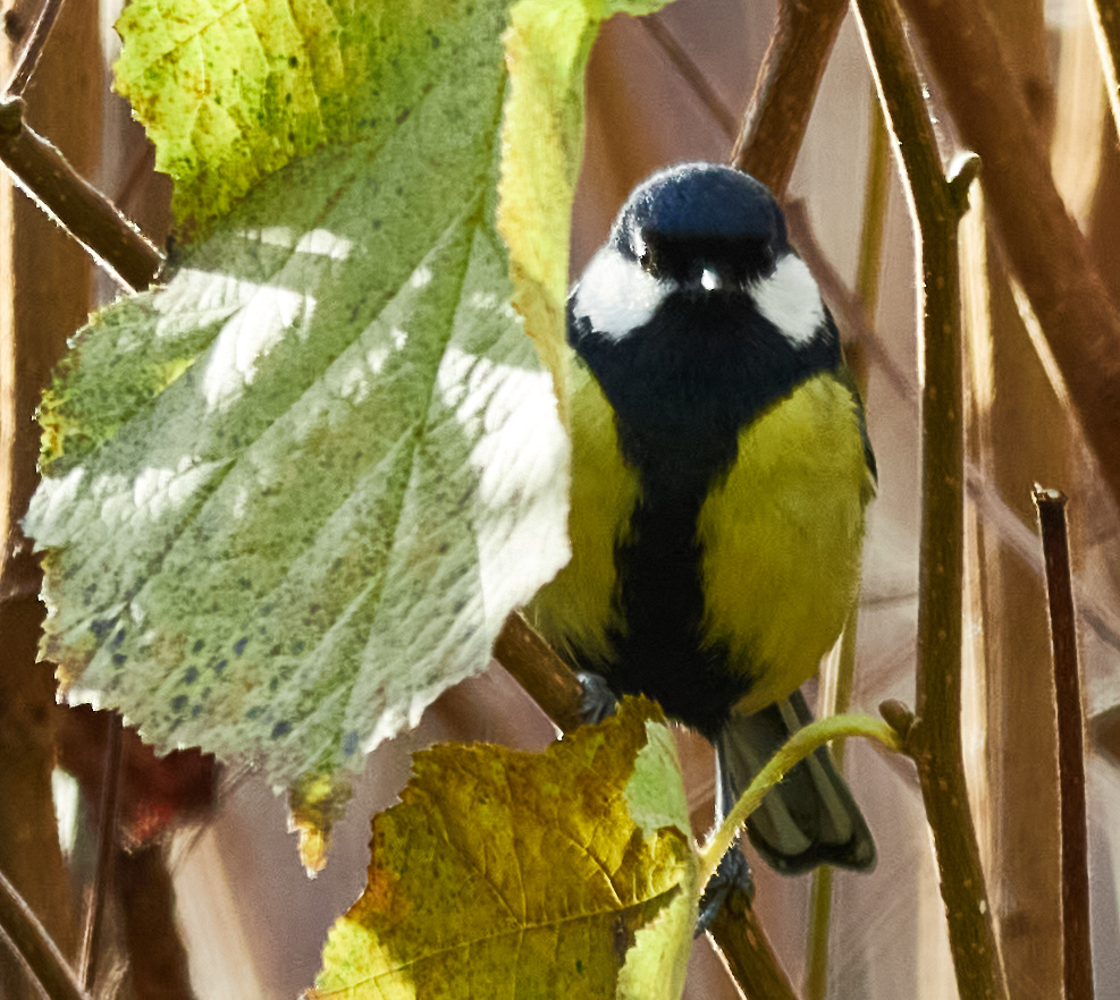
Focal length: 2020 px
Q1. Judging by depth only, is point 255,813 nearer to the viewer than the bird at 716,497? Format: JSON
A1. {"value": false}

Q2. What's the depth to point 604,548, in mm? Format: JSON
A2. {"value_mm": 290}

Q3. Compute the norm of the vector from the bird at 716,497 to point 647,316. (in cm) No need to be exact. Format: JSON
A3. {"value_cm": 3}

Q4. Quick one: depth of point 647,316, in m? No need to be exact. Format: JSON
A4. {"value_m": 0.29}

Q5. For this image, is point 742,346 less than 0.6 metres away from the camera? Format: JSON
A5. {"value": true}

